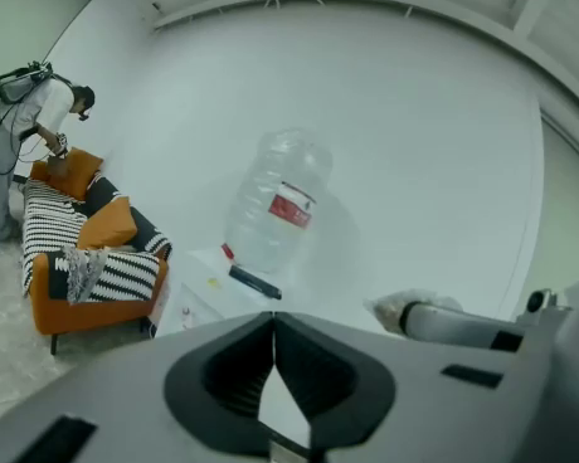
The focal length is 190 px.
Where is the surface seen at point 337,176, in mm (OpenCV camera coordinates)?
(207, -230, 774)

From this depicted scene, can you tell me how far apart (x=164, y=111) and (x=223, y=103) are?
59.6cm

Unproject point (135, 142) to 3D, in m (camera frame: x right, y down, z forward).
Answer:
(-1.258, -0.717, 1.179)

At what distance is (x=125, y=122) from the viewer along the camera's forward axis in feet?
4.173

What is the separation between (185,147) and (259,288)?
1.005 metres

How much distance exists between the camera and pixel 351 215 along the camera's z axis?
74.7 centimetres

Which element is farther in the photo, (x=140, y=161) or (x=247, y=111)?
(x=140, y=161)

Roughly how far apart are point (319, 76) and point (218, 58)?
0.864 meters

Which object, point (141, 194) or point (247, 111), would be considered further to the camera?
point (141, 194)

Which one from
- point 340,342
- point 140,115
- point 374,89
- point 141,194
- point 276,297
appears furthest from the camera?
point 140,115

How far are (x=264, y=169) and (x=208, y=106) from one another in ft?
2.899

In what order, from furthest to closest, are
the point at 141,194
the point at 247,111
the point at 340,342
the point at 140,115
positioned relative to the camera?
the point at 140,115
the point at 141,194
the point at 247,111
the point at 340,342

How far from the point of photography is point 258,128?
894 mm

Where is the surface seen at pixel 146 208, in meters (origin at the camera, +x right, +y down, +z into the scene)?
(-0.938, -0.144, 1.053)

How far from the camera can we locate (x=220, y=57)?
1.043 m

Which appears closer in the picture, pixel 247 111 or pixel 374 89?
pixel 374 89

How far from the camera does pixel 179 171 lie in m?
1.005

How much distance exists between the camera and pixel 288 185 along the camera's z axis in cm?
53.4

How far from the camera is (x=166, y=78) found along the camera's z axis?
118.5cm

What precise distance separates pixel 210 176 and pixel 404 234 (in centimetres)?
95.7

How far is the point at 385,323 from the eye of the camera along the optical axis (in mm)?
115

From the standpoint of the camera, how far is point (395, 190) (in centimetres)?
71.1

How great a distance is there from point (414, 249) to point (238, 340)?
31.04 inches
